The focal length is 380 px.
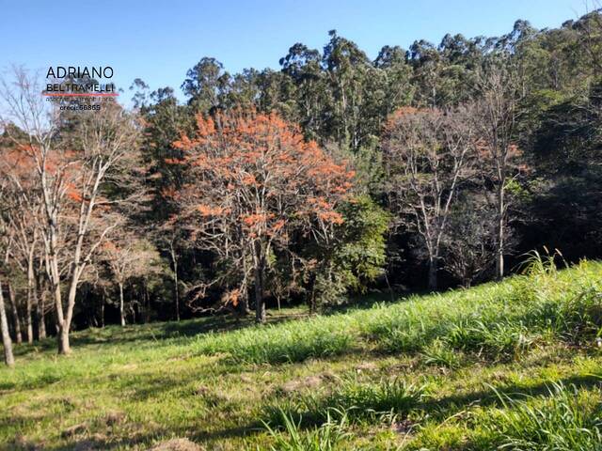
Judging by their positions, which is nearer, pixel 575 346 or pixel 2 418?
pixel 575 346

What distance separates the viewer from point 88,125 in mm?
15664

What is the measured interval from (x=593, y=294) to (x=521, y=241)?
850 inches

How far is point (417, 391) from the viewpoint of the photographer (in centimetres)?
274

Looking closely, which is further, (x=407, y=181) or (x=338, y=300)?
(x=407, y=181)

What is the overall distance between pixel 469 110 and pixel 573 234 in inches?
391

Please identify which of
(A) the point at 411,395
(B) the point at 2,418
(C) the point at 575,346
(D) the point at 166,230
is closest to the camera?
(A) the point at 411,395

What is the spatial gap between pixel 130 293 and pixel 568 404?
31.0 m

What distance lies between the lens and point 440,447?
211 centimetres

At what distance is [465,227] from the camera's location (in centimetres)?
1997

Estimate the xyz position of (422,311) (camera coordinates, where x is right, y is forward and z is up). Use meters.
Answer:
(1.61, 4.97, -1.14)

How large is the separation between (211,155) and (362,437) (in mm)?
16372

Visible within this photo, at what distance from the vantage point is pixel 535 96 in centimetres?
2667

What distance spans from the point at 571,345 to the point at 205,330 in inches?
774

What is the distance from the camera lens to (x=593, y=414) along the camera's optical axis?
6.75 ft

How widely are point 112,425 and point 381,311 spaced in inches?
153

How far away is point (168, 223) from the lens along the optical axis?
74.7 ft

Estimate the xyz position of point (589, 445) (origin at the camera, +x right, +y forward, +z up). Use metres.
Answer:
(1.32, 1.72, -1.01)

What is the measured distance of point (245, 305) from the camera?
2284 cm

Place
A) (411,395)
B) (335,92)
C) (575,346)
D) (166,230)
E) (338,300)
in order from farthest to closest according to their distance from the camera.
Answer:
(335,92), (166,230), (338,300), (575,346), (411,395)

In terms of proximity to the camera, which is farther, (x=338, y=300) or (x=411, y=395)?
(x=338, y=300)

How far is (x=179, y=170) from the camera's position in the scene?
100 ft

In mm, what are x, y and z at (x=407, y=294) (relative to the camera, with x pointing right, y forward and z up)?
(7014, 24688, -4542)
